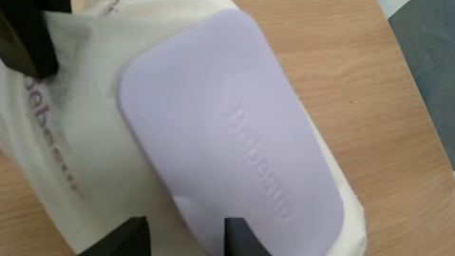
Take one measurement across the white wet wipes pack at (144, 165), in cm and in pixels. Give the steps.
True span: about 10.9 cm
Edge pixels: (60, 230), (277, 64)
Span in pixels = sqrt((277 - 60)^2 + (230 - 64)^2) = 273 px
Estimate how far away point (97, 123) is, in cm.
11.4
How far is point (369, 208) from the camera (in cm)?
27.1
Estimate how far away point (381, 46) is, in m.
0.335
